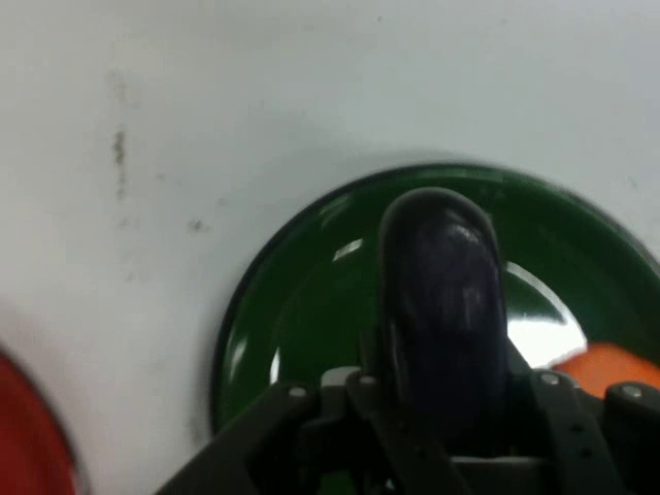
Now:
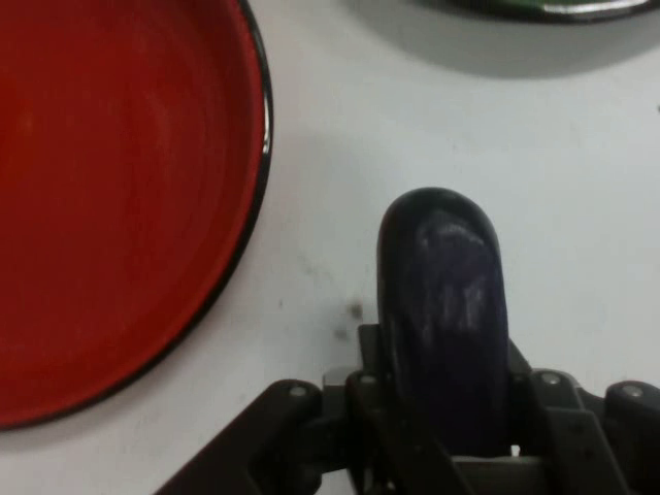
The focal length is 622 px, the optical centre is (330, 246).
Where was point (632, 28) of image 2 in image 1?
out of view
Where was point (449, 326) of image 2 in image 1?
moved
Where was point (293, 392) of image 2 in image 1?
on the gripper
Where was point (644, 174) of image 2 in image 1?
out of view
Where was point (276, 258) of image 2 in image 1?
out of view
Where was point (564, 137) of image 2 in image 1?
out of view
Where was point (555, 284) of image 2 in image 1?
out of view
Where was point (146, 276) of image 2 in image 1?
out of view
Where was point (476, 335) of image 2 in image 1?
moved
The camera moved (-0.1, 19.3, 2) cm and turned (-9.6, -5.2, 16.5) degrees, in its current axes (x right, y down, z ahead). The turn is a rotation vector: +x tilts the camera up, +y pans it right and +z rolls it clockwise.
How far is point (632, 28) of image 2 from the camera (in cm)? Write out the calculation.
Match in image 1: out of view, so can't triangulate
Depth by eye ≈ 26.8 cm
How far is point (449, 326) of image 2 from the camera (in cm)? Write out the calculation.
Match in image 1: it moved, so can't triangulate
Depth by eye ≈ 14.5 cm
